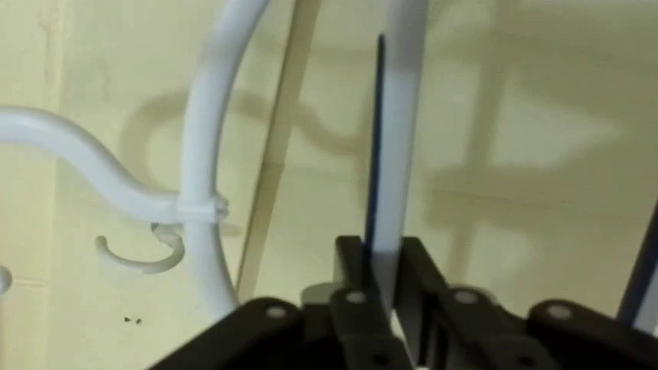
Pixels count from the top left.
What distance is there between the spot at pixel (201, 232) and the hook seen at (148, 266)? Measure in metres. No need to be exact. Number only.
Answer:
0.11
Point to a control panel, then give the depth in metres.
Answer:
not found
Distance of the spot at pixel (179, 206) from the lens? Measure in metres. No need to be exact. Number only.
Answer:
0.15
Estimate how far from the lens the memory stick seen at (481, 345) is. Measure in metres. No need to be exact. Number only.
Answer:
no memory stick visible
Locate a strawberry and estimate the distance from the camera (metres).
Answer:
strawberry not found
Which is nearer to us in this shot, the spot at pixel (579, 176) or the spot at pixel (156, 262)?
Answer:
spot at pixel (156, 262)
